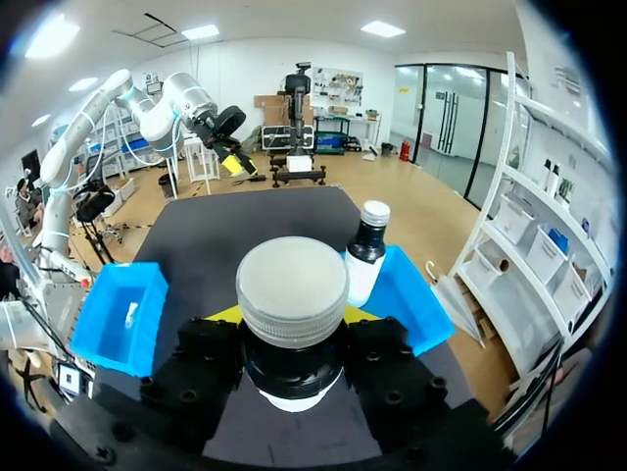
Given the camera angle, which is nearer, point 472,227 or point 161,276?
point 161,276

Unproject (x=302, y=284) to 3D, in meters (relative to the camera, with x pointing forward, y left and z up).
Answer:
(0.070, 0.000, -0.019)

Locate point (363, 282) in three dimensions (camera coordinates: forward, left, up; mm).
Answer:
(318, -100, -85)

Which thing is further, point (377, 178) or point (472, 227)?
point (377, 178)

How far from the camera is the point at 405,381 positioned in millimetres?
48

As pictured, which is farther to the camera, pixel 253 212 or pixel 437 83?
pixel 437 83

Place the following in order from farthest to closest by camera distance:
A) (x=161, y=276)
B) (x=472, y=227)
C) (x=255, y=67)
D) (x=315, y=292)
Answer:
(x=255, y=67)
(x=472, y=227)
(x=161, y=276)
(x=315, y=292)

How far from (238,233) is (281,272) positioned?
50.3cm

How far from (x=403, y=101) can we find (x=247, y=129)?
342.5 centimetres

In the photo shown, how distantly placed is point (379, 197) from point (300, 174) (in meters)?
1.029

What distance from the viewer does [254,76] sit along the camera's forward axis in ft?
10.346

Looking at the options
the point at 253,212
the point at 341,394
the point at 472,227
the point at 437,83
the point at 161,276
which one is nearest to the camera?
the point at 341,394

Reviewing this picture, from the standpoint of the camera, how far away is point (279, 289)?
0.223ft

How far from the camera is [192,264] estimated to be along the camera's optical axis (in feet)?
1.437

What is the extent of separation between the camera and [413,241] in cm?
174.1

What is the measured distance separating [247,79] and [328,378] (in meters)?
4.427

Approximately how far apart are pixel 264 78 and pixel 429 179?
3620mm

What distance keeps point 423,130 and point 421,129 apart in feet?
0.223

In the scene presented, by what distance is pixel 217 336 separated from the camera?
71 mm

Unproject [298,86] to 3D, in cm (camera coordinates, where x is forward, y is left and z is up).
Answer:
(200.4, 4.5, 166.2)

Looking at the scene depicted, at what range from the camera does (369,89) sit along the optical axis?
362.8cm

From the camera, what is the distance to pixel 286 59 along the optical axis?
3.052m

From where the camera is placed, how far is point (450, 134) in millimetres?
2660
